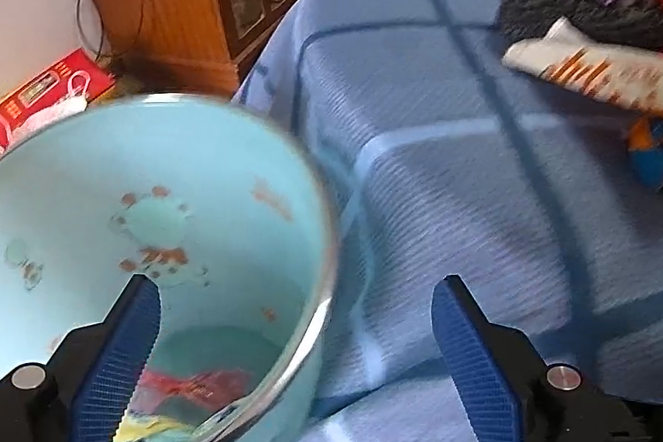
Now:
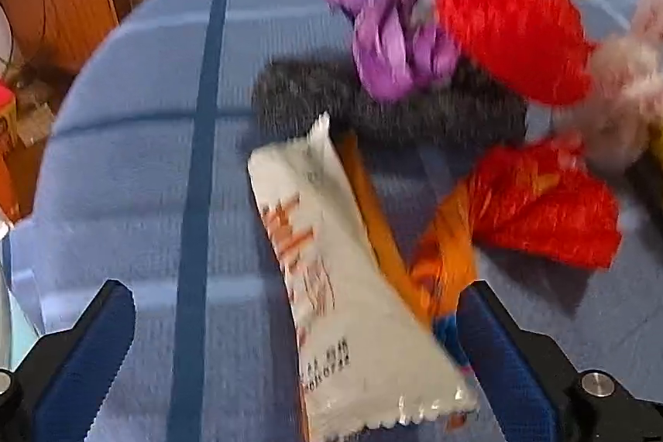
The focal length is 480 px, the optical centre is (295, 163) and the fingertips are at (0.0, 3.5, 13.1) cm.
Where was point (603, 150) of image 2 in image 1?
out of view
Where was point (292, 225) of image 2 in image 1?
[587, 65]
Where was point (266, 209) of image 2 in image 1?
[550, 67]
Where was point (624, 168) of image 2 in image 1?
out of view
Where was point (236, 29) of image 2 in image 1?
out of view
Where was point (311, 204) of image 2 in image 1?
[598, 51]
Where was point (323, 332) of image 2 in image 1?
out of view
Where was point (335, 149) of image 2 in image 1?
[581, 35]
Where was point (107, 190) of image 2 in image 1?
[394, 65]
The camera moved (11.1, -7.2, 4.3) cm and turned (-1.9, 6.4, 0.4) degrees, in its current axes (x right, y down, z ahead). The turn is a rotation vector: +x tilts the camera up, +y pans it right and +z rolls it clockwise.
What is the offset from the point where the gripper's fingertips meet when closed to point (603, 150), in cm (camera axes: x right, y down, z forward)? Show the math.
Match in image 1: out of view, so can't triangulate
Depth ≈ 18.6 cm
Right of the camera ≈ 14.1 cm
Down from the camera ≈ -0.6 cm
From the fingertips = (right, down, depth) - fingertips = (14.1, -0.6, 18.6) - (0.0, 3.5, 13.1) = (14.1, -4.1, 5.5) cm
Between the fingers? no
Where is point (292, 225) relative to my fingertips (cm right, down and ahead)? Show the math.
Match in image 1: (587, 65)
Lens distortion: too large to triangulate
Depth ≈ 15.4 cm
Right of the camera = (x - centre x) × depth / focal length = (292 - 295) × 15.4 / 480 = -0.1 cm
Down from the camera = (y - centre y) × depth / focal length = (225 - 163) × 15.4 / 480 = 2.0 cm
From the fingertips = (right, down, depth) - fingertips = (-0.1, 2.0, 15.4) - (0.0, 3.5, 13.1) = (-0.1, -1.5, 2.3) cm
Between the fingers? no
